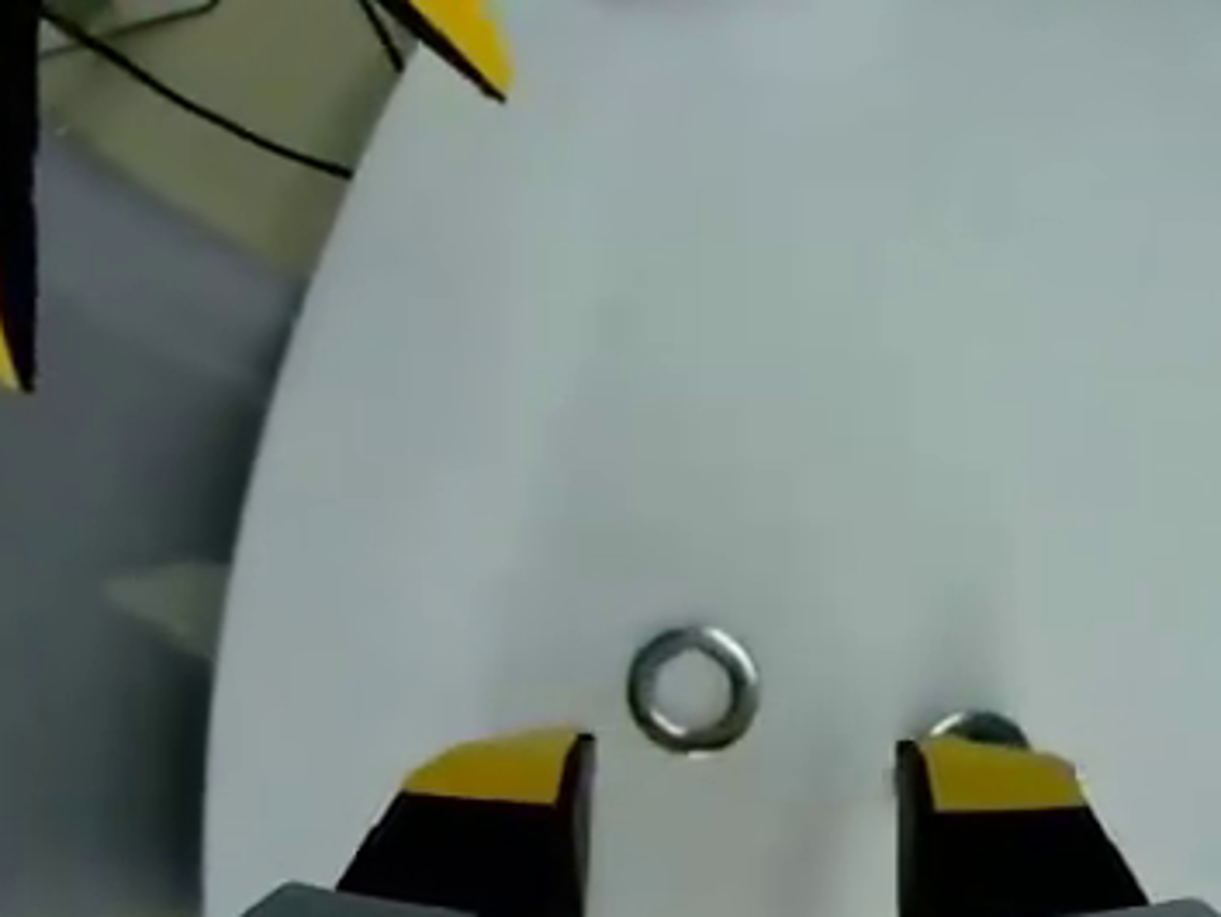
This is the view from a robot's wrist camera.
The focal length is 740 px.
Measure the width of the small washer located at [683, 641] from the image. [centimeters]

3.4

